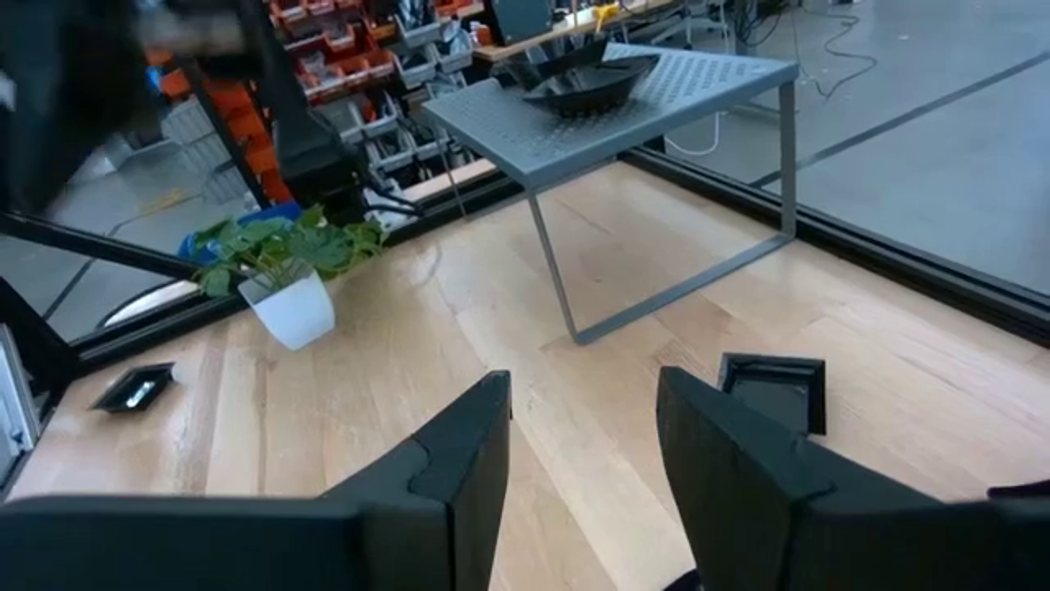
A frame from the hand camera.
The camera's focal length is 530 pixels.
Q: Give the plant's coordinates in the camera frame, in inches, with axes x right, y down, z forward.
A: (-9.2, -2.0, 19.3)
